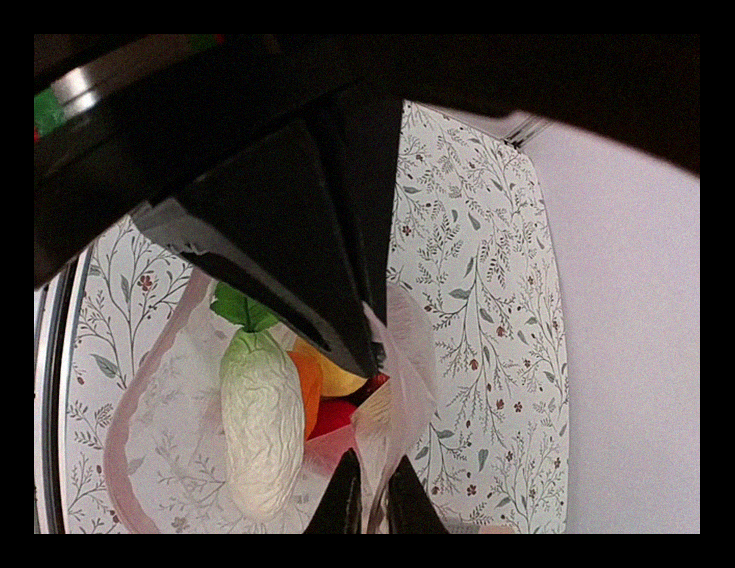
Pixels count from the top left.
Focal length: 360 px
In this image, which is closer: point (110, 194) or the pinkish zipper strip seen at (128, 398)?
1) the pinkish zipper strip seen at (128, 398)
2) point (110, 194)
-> 2
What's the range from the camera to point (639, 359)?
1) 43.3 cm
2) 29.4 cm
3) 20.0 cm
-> 1
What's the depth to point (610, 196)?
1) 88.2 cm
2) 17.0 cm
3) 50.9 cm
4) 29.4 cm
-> 3
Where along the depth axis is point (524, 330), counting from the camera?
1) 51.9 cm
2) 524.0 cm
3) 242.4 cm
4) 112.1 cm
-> 1
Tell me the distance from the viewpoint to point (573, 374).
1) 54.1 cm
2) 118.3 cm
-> 1
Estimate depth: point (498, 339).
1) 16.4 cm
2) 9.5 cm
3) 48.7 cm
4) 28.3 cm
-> 3
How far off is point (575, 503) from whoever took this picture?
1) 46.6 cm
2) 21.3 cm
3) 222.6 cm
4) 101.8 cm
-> 1
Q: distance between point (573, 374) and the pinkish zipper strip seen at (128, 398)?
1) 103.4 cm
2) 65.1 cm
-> 2
